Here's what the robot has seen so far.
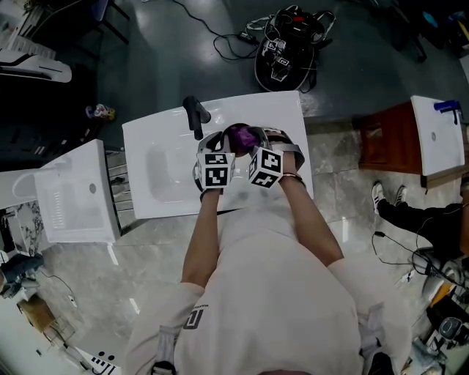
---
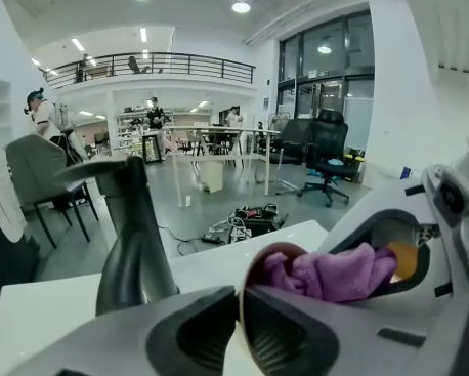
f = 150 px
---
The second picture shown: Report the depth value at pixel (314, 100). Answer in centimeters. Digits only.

412

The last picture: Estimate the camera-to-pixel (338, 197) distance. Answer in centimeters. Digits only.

190

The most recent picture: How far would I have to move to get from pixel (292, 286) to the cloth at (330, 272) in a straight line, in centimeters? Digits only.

3

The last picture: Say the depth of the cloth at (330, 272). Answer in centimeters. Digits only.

8

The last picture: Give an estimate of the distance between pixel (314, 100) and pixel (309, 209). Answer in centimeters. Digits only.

421

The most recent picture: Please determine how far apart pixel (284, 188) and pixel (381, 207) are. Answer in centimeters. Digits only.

206

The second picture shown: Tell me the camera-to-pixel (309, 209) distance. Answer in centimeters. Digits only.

152

